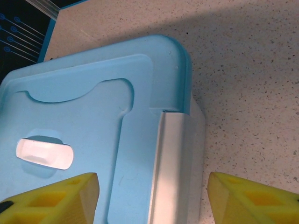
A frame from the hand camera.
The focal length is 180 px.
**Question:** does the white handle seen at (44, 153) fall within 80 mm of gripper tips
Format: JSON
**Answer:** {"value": false}

